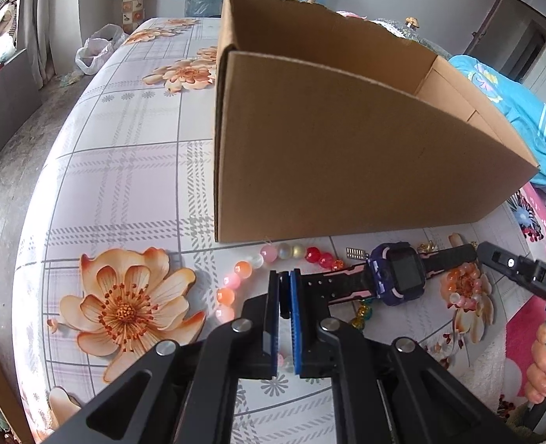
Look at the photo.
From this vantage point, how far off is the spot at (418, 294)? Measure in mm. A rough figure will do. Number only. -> 133
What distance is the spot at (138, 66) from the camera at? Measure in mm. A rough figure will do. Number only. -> 244
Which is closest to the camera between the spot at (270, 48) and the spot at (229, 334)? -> spot at (229, 334)
